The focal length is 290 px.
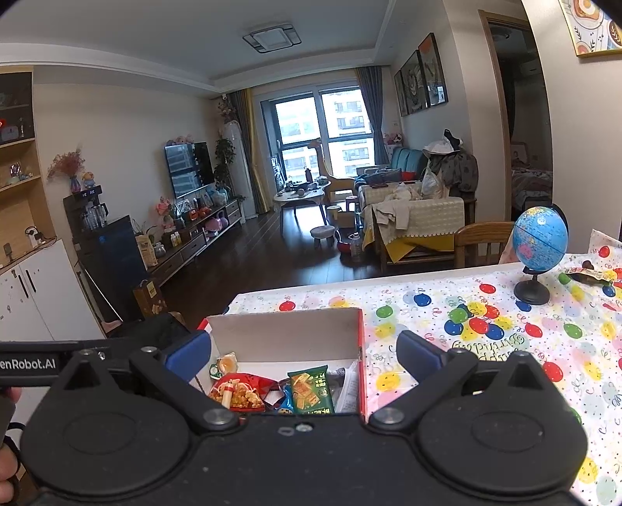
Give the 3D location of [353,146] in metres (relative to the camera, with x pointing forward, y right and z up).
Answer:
(4.775, 0.862, 2.102)

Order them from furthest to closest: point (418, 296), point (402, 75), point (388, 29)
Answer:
point (402, 75) → point (388, 29) → point (418, 296)

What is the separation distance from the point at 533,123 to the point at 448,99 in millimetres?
2621

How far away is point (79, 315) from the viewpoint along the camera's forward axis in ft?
5.050

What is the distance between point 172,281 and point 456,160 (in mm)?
2979

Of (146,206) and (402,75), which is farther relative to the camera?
(402,75)

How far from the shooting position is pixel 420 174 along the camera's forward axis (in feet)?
9.236

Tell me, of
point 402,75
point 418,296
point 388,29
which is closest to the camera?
point 418,296

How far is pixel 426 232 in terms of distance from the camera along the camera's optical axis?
6.716ft

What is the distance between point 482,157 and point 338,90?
3413mm

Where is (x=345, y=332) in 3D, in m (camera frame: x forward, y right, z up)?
(0.477, 0.067, -0.113)

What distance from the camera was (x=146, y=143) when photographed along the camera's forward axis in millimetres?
2792

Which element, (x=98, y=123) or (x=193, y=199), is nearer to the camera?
(x=98, y=123)

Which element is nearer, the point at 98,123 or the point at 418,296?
the point at 418,296

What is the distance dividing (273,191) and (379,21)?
3.404 m

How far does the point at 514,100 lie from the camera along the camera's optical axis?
3338 mm

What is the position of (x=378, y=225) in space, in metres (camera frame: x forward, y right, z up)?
(2.087, 0.539, 0.294)

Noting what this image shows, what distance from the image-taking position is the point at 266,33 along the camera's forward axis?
252.3cm

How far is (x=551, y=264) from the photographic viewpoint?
17.50 inches

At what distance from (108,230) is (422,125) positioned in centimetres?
349.2

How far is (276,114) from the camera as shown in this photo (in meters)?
4.742

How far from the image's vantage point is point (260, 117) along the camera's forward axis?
15.284ft

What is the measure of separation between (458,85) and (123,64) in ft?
10.299
